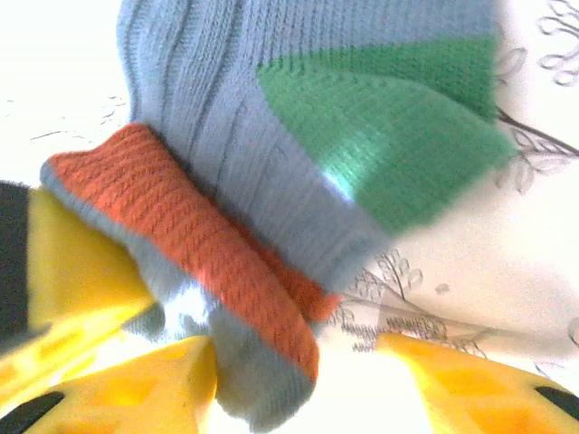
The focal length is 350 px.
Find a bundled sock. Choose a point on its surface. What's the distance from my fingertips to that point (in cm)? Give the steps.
Where the fingertips would meet: at (296, 351), depth: about 9.3 cm
Bundled sock: at (330, 121), depth: about 7.5 cm
Ahead = object depth - fingertip depth = 7.5 - 9.3 = -1.8 cm
Right of the fingertips: about 0.7 cm
Down from the fingertips: about -5.6 cm
Distance = sqrt(ahead^2 + right^2 + down^2) = sqrt((-1.8)^2 + 0.7^2 + (-5.6)^2) = 5.9 cm
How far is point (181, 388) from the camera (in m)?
0.066
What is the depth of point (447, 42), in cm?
7.2
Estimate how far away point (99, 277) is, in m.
0.083
